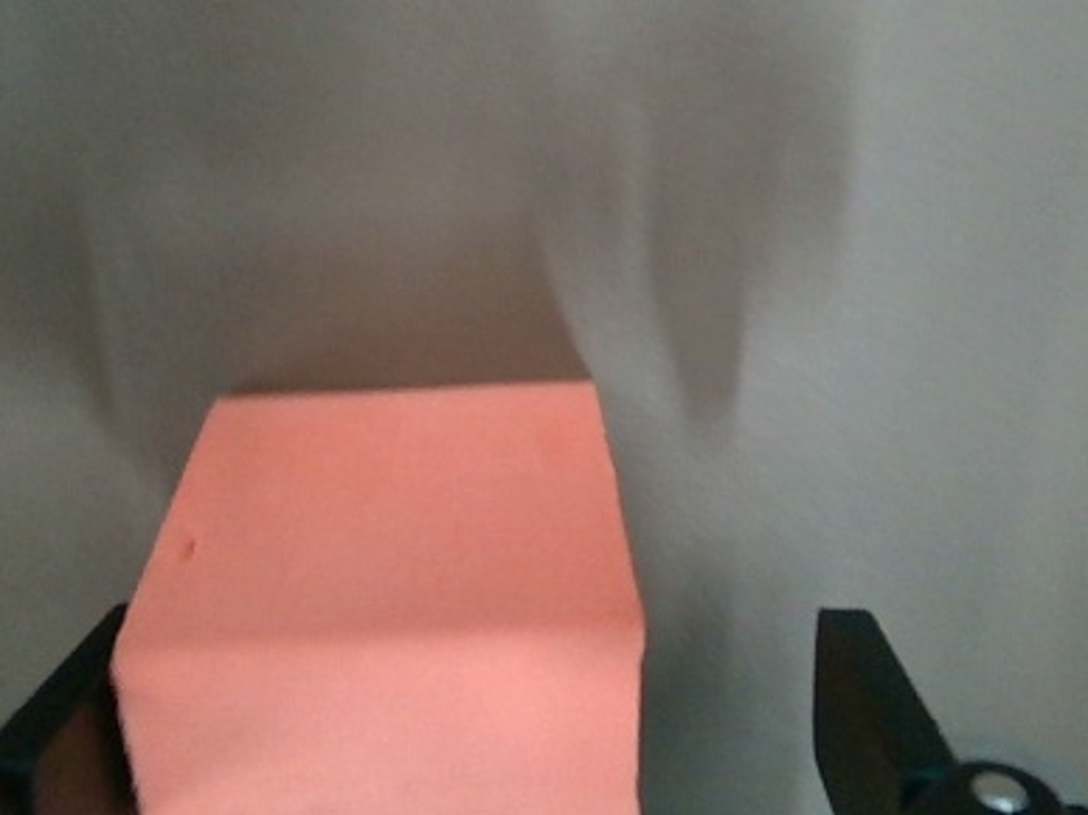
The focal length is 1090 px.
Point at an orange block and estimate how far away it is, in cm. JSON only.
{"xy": [380, 642], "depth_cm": 12.1}
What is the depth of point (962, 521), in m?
0.19
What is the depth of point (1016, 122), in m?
0.17
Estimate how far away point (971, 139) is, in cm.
16.8
